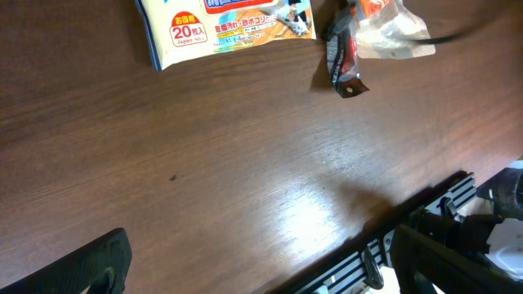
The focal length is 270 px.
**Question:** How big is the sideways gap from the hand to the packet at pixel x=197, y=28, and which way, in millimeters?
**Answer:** left by 72 mm

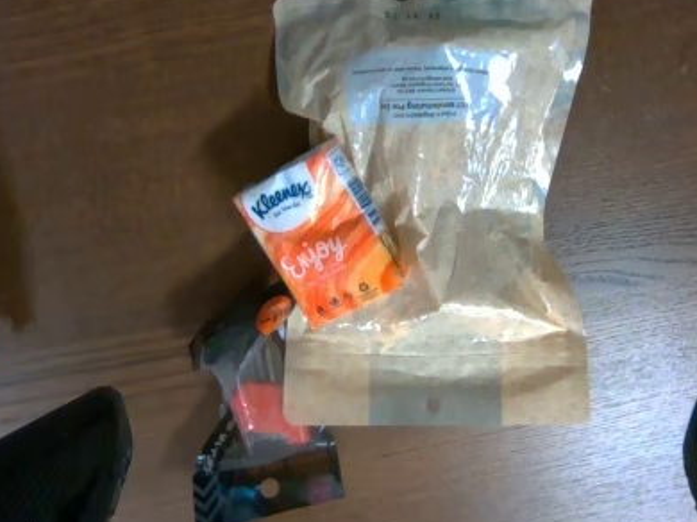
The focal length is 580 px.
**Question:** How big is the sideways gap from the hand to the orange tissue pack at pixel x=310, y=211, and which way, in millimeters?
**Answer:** left by 44 mm

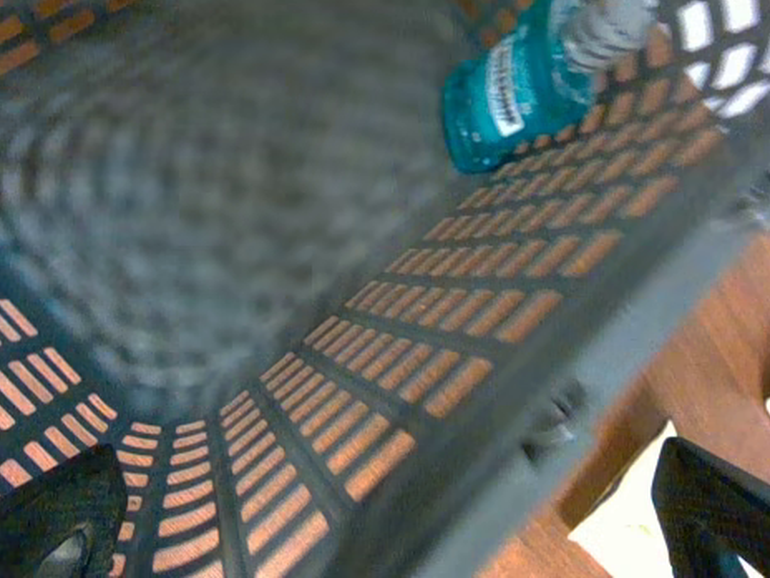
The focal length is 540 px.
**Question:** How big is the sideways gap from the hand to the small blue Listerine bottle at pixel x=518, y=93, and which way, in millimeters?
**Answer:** right by 74 mm

